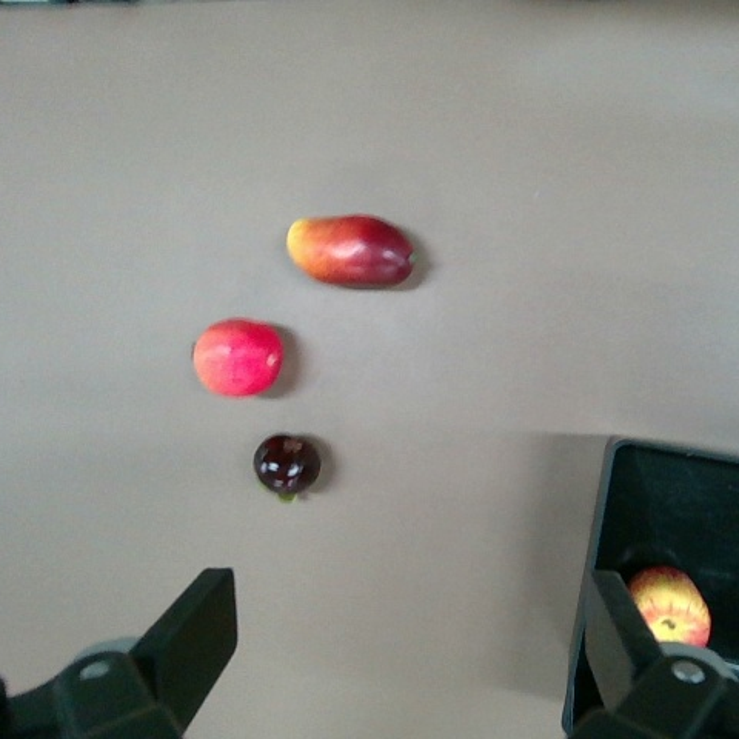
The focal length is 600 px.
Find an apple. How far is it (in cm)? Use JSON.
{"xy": [239, 350], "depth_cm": 53.6}
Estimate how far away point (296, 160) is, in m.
0.59
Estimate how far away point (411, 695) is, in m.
0.59
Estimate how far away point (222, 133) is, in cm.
60.2
